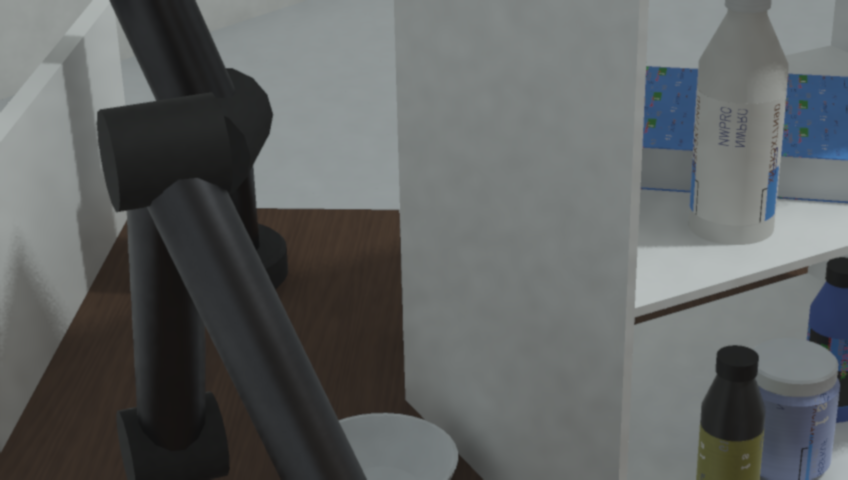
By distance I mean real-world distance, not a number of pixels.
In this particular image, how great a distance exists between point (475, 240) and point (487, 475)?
201 mm

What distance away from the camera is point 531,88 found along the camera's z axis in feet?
3.40

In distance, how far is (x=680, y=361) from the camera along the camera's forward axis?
4.558 ft

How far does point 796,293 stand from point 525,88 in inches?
22.00

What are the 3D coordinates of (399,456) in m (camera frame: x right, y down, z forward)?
(-0.020, 0.174, 1.261)

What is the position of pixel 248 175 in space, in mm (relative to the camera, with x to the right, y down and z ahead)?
(-168, -62, 1497)

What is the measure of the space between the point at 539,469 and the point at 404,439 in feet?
0.49

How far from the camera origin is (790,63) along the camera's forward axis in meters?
1.39

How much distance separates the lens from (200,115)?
90.0cm

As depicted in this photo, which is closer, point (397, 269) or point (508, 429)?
point (508, 429)

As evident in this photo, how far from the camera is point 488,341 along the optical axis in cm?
118.2

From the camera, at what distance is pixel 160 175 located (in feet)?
2.92

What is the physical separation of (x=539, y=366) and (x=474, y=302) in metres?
0.09

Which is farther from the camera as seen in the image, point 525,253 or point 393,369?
point 393,369

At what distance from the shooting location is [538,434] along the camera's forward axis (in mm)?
1143

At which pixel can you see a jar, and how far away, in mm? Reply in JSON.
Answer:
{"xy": [797, 408], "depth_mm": 1184}

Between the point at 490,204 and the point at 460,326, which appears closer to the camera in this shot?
the point at 490,204

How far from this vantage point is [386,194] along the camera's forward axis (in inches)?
128.35
